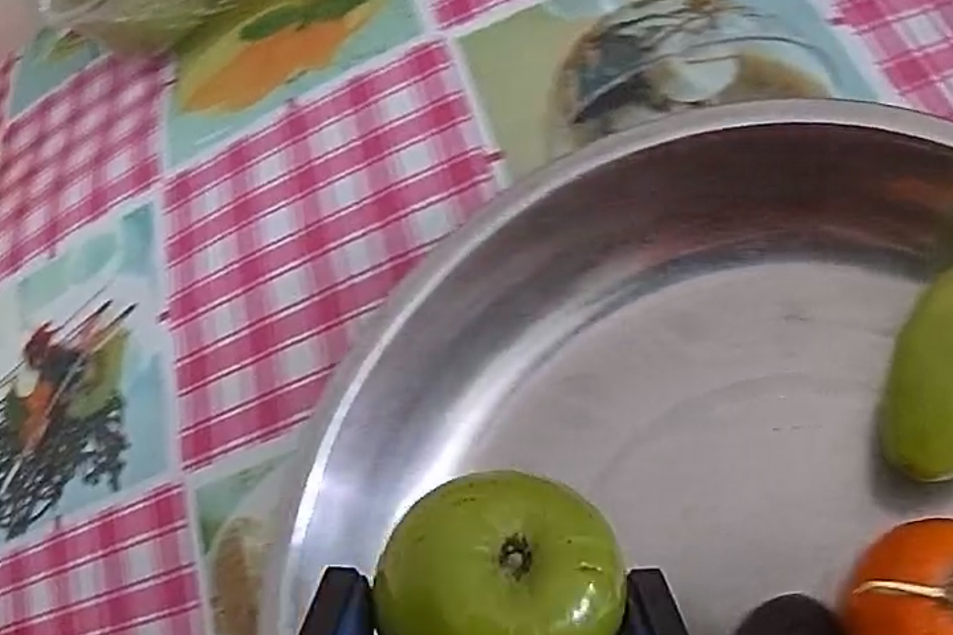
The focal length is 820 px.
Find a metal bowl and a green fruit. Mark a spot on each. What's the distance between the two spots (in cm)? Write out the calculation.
Metal bowl: pixel (670, 322), depth ≈ 20.7 cm
Green fruit: pixel (501, 591), depth ≈ 10.0 cm
Gap in the image plane ≈ 6.1 cm
Depth gap = 20.7 - 10.0 = 10.7 cm
Straight-line distance = √(gap in the image plane² + depth gap²) = √(6.1² + 10.7²) = 12.3 cm
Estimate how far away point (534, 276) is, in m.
0.206
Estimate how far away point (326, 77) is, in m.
0.287
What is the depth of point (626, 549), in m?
0.192
